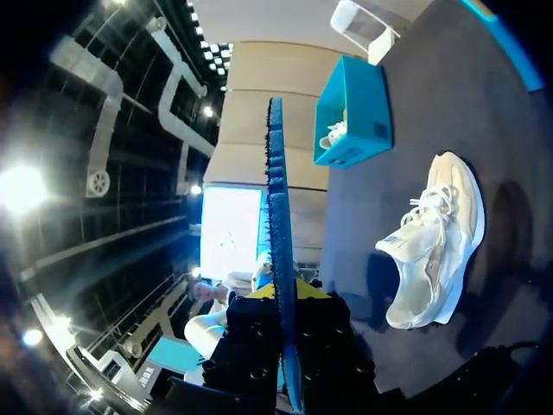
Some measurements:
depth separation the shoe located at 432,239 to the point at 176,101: 3.6 metres
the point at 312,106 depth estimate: 2.2 metres
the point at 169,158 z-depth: 4.3 metres
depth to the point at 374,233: 0.5 metres
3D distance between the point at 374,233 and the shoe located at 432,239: 0.3 metres
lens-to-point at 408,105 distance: 0.3 metres
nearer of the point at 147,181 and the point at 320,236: The point at 320,236
